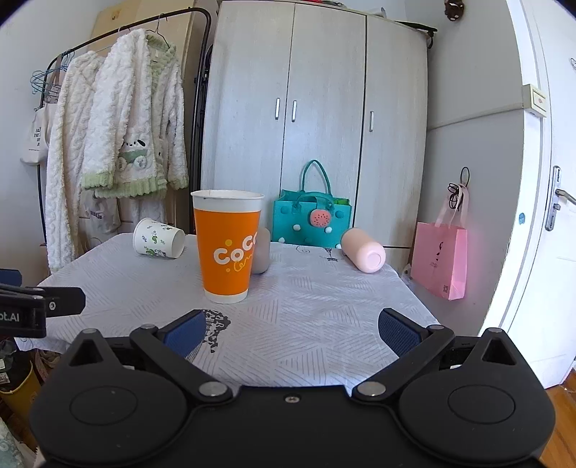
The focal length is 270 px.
Which side of the pink bottle seen at (367,254) would I tap, right or left as seen in the image, to move it farther from the white printed cup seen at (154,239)?
[A] right
[B] left
B
Is the white printed cup closest to the left or right edge of the photo?
[A] right
[B] left
B
